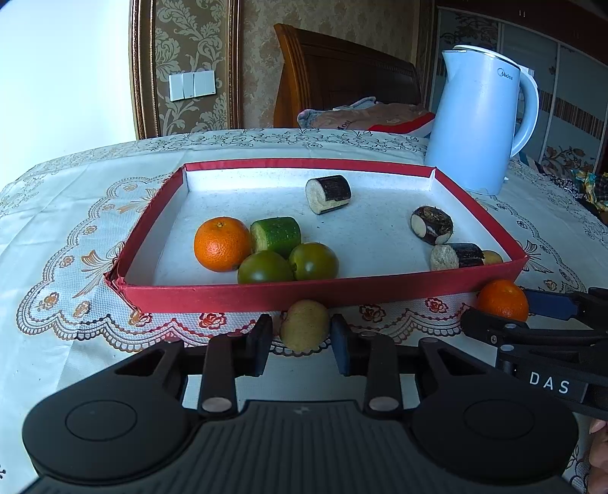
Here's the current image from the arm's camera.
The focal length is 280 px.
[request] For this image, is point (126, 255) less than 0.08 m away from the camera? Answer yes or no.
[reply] no
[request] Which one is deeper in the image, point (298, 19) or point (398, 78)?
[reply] It would be point (398, 78).
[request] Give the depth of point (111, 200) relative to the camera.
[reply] 0.304 m from the camera.
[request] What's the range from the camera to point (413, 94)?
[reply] 2.144 m.
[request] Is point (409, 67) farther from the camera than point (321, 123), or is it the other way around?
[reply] That would be point (409, 67).
